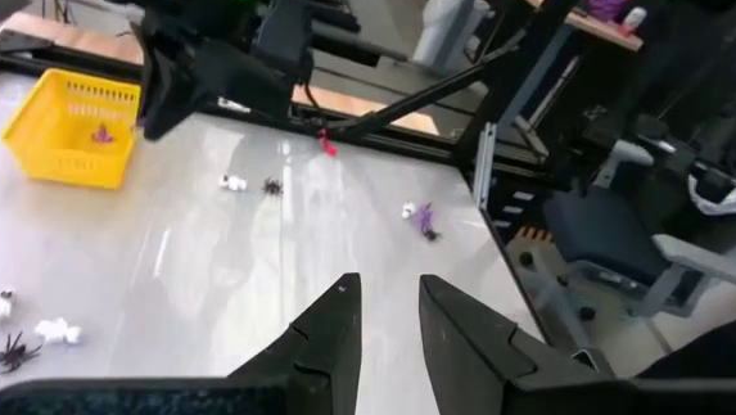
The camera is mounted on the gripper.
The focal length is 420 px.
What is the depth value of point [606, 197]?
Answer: Depth: 1643 millimetres.
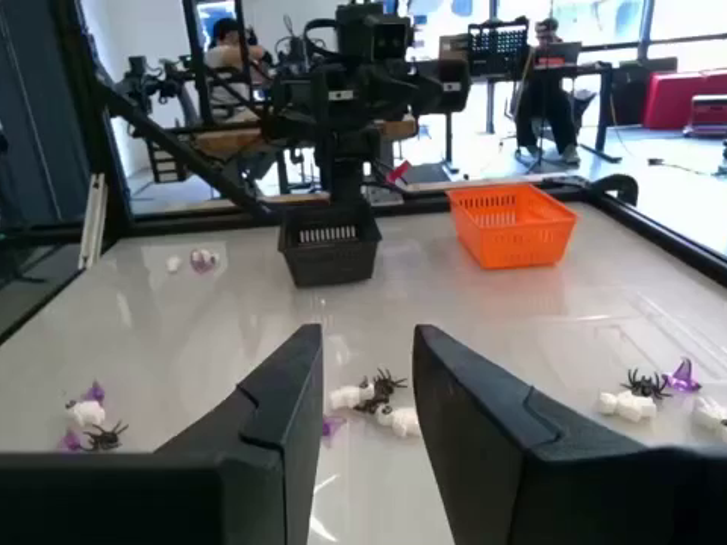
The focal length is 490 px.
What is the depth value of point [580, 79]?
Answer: Depth: 3563 millimetres.
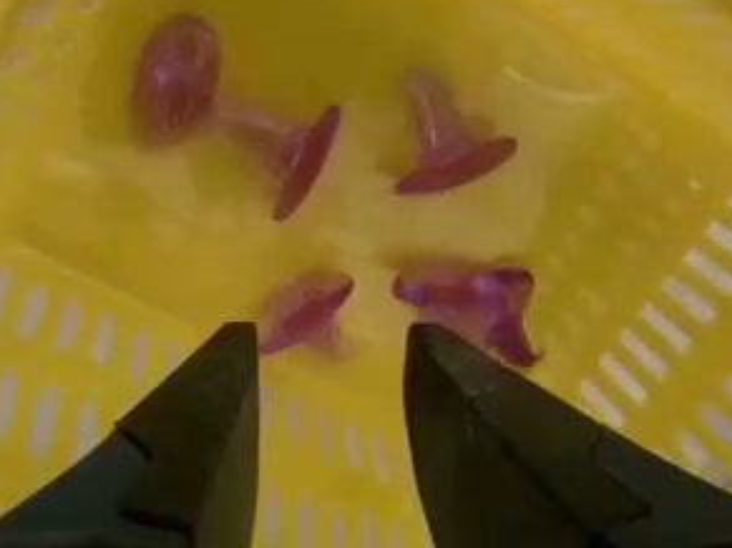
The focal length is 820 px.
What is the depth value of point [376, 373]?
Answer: Depth: 178 millimetres.
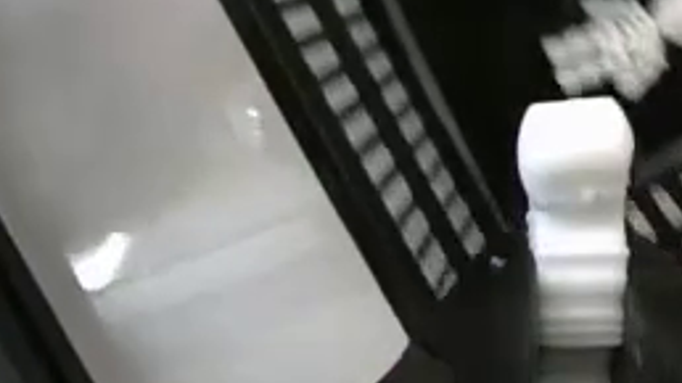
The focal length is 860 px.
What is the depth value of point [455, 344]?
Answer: Depth: 76 millimetres.
